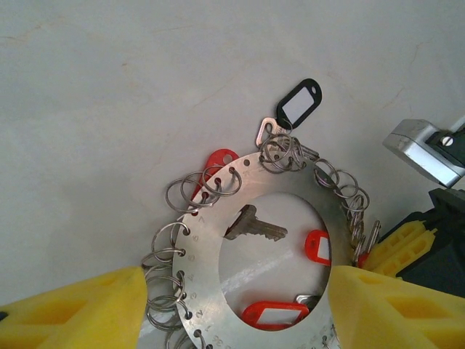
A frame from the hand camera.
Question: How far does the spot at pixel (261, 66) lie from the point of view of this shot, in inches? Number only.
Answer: 7.6

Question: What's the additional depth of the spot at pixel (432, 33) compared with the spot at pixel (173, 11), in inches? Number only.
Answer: 4.2

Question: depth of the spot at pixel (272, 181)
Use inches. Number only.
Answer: 7.5

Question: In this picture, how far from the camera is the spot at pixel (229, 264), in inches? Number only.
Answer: 6.9

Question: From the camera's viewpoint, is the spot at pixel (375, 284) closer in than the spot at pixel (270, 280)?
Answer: Yes.

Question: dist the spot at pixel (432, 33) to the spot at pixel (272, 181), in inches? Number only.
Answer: 9.3

